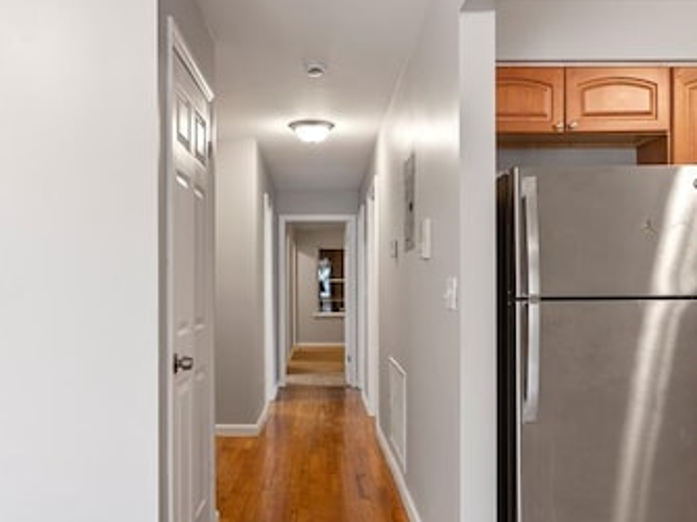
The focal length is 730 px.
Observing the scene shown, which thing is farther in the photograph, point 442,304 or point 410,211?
point 410,211

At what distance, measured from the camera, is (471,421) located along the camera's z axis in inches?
97.0

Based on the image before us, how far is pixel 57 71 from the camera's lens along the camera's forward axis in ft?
7.62

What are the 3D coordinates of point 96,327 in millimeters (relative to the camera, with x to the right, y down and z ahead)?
(-804, 214, 2280)

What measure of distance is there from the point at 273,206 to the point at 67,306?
235 inches

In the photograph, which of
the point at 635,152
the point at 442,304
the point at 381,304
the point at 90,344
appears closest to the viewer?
the point at 90,344

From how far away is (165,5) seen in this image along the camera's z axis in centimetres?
250

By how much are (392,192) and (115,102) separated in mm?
2608

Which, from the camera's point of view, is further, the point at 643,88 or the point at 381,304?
the point at 381,304

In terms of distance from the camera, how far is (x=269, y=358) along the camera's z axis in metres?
7.33

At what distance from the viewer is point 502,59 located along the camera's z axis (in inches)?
123

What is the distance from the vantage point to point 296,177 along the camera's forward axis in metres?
7.78

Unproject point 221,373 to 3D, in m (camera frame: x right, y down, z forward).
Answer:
(-1.03, 0.91, 5.78)

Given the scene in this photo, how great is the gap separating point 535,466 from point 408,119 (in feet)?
6.61

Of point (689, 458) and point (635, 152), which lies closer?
point (689, 458)

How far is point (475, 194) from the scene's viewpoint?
2489 mm

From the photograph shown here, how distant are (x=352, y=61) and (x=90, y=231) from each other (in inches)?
81.5

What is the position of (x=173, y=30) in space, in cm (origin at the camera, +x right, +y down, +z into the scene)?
(-61, -80, 257)

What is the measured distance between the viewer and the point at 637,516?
8.36 feet

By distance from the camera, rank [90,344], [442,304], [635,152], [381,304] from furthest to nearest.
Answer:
[381,304], [635,152], [442,304], [90,344]

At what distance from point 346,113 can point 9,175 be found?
9.86 feet

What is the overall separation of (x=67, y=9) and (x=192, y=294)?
3.79 feet

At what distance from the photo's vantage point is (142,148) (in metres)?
2.32
